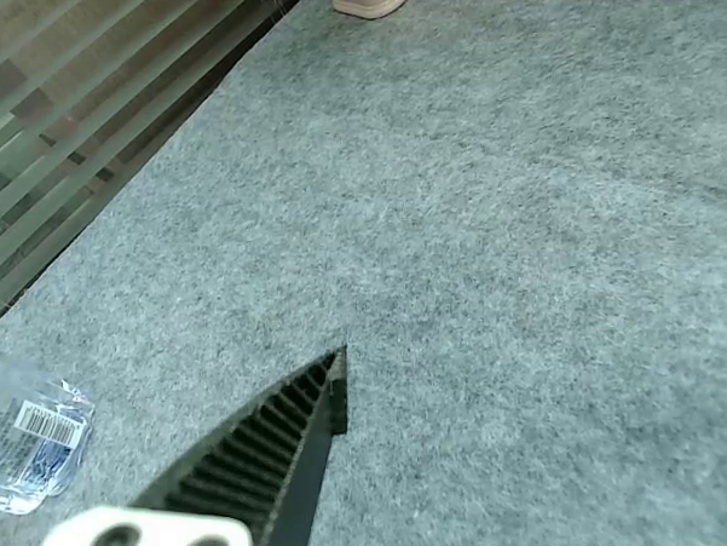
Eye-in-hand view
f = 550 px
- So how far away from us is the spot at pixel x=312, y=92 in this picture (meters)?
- about 0.326 meters
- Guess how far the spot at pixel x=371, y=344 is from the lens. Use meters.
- about 0.210 meters
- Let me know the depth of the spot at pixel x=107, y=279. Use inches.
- about 11.9 inches
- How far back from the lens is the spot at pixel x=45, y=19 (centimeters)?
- about 36.9 centimeters
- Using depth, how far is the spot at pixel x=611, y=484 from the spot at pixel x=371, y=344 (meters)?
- about 0.092 meters
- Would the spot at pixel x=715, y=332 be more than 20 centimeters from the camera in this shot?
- no
